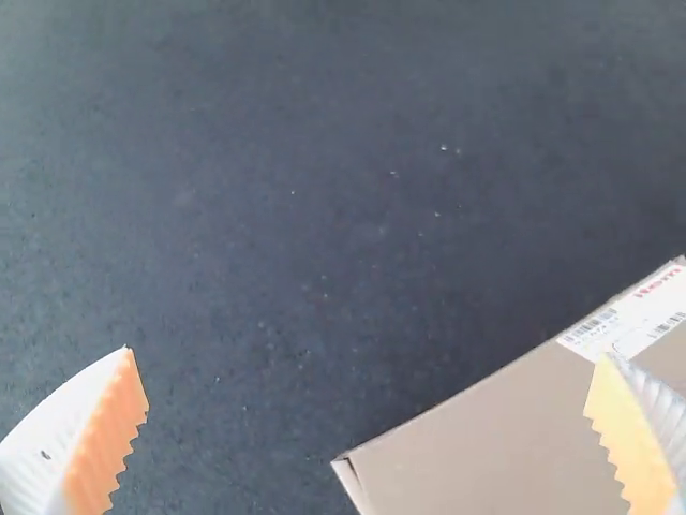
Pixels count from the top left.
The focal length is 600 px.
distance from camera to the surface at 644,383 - 10.8 cm
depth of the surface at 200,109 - 35.9 cm
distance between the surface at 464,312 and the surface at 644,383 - 21.1 cm
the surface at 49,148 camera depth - 35.5 cm
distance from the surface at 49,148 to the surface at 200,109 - 12.0 cm
